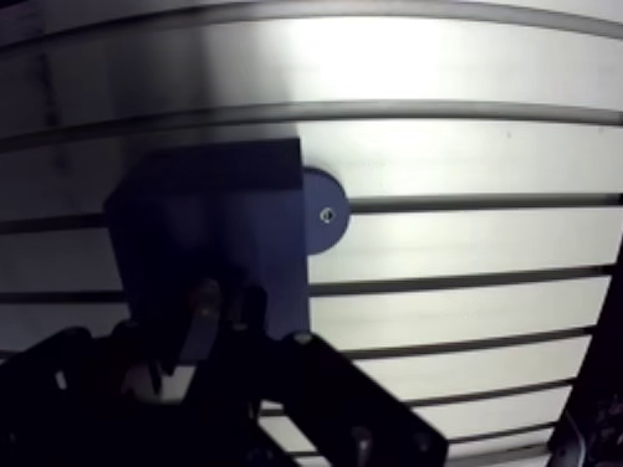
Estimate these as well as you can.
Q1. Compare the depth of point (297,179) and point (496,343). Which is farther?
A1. Point (496,343) sits farther back.

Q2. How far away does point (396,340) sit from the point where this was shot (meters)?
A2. Point (396,340) sits about 0.284 meters away.

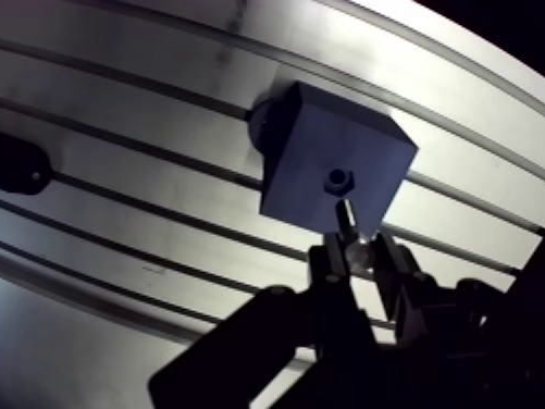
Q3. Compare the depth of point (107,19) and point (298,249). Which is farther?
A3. Point (298,249) sits farther back.

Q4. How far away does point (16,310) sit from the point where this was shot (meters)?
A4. Point (16,310) sits about 0.382 meters away.

